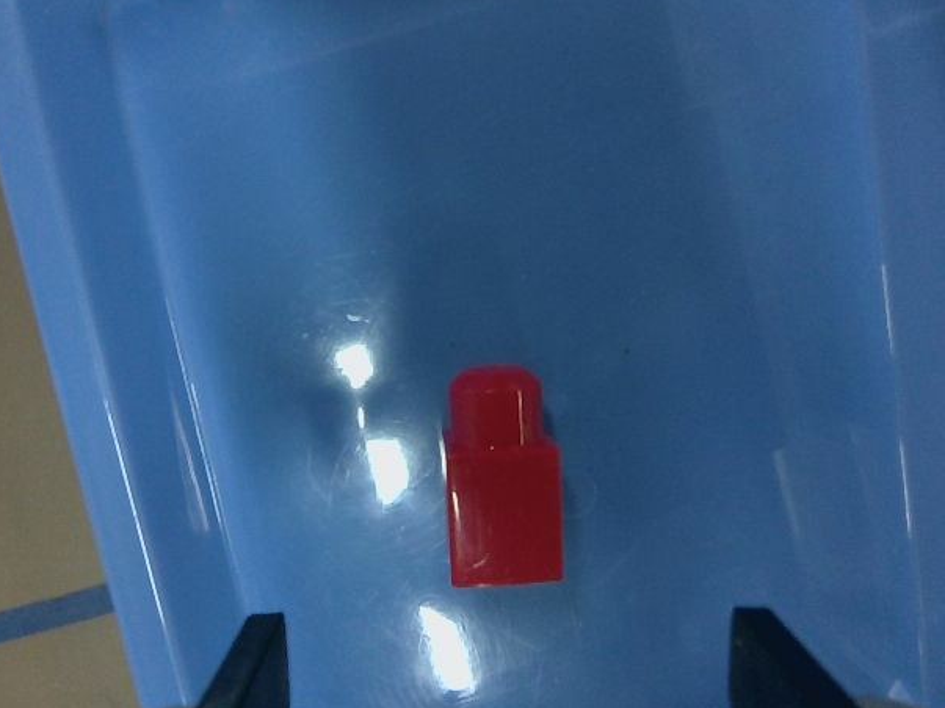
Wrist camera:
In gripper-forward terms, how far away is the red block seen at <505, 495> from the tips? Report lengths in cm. Roughly 3.7 centimetres.
